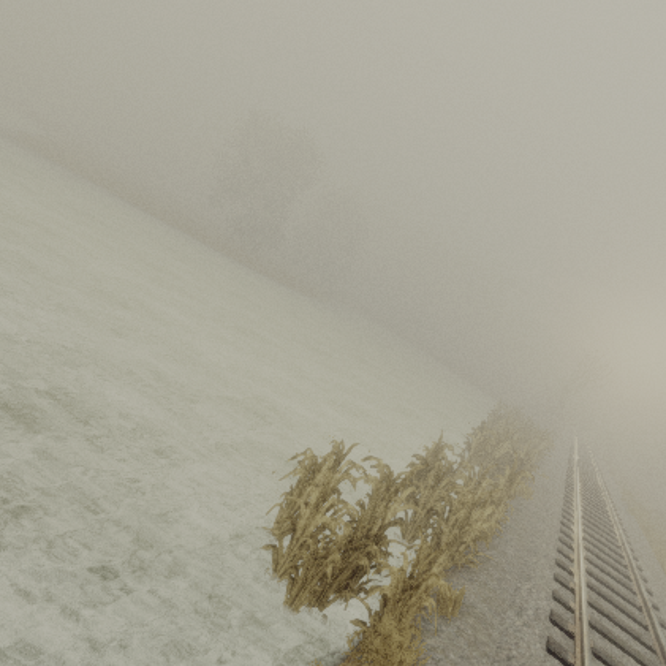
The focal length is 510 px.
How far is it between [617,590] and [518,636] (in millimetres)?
5423

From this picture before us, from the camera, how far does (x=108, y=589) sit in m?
5.32

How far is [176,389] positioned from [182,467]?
119 inches

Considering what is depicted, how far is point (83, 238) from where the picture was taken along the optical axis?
778 inches

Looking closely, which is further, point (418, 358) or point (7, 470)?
point (418, 358)

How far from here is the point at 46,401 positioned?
7987 millimetres

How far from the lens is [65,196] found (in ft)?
84.7

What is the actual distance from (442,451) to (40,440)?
802 centimetres

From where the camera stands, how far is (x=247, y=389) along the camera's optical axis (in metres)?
13.4

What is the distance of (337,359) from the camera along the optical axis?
2499 centimetres

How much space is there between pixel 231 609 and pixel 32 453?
3100 millimetres

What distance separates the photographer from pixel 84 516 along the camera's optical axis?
20.1 ft

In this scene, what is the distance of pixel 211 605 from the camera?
5774mm

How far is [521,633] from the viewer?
660cm

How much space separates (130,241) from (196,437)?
17.6 m

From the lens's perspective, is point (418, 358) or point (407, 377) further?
point (418, 358)

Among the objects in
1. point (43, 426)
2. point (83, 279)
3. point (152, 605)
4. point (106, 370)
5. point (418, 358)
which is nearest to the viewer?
point (152, 605)

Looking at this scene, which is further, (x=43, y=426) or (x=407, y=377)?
(x=407, y=377)

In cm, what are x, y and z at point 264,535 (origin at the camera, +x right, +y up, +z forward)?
(-93, -294, 756)

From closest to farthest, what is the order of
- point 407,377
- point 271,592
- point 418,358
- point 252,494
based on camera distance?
1. point 271,592
2. point 252,494
3. point 407,377
4. point 418,358
